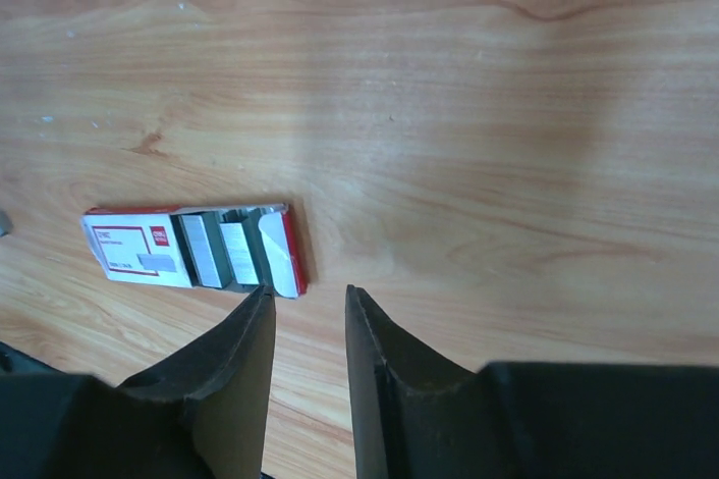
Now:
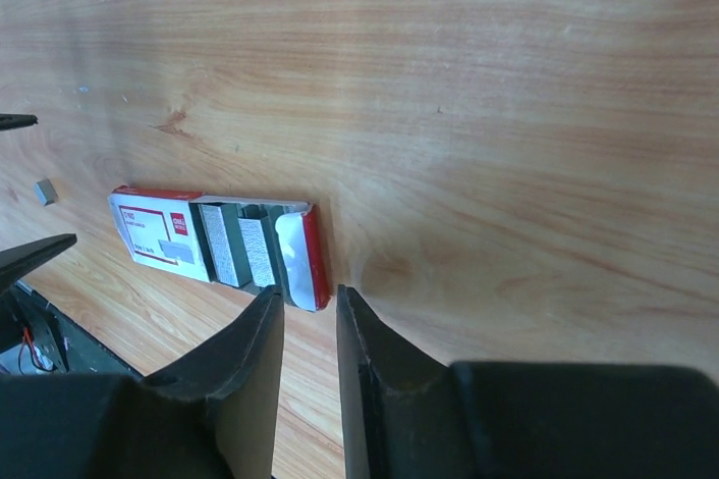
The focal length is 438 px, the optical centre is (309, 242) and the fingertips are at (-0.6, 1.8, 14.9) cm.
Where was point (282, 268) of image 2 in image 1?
[264, 263]
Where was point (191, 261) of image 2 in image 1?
[173, 270]
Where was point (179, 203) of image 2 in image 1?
[159, 216]
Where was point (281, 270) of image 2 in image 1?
[263, 266]
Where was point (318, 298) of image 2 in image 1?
[299, 286]
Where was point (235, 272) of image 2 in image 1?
[218, 274]
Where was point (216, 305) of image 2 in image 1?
[196, 311]
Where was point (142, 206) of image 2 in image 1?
[118, 224]
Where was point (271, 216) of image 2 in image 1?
[251, 218]
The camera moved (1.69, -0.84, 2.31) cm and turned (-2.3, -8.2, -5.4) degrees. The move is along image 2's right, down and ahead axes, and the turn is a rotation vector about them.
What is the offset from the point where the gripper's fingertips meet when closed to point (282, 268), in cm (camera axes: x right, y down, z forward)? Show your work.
In image 1: (264, 263)
Lens distortion: small
Without the rotation = (264, 263) rotated by (2.3, 8.2, 5.4) degrees = (326, 244)
Disparity in x = 326 - 282 = 44 px
Pixels from centre = 326 - 309 = 17 px
Depth = (focal length · move right - pixels from centre · move ahead) / disparity = (438 · 1.69 - 17 · 2.31) / 44 = (740.22 - 39.27) / 44 = 700.95 / 44 = 15.9 cm
Right of the camera = (x - centre x) · depth / focal length = (282 - 309) · 15.9 / 438 = -1.0 cm
Down from the camera = (y - centre y) · depth / focal length = (268 - 242) · 15.9 / 438 = 0.9 cm
Offset = (right, down, depth) - fingertips = (-1.0, 0.9, 15.9) - (-0.6, 1.8, 14.9) = (-0.4, -0.9, 1.0) cm
Between the fingers? maybe
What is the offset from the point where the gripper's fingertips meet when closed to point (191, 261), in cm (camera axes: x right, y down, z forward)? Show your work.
In image 1: (173, 270)
Lens distortion: small
Without the rotation = (173, 270) rotated by (2.3, 8.2, 5.4) degrees = (238, 242)
Disparity in x = 238 - 191 = 47 px
Pixels from centre = 238 - 309 = -71 px
Depth = (focal length · move right - pixels from centre · move ahead) / disparity = (438 · 1.69 - (-71) · 2.31) / 47 = (740.22 - (-164.01)) / 47 = 904.23 / 47 = 19.2 cm
Right of the camera = (x - centre x) · depth / focal length = (191 - 309) · 19.2 / 438 = -5.2 cm
Down from the camera = (y - centre y) · depth / focal length = (261 - 242) · 19.2 / 438 = 0.8 cm
Offset = (right, down, depth) - fingertips = (-5.2, 0.8, 19.2) - (-0.6, 1.8, 14.9) = (-4.6, -1.0, 4.3) cm
Between the fingers? no
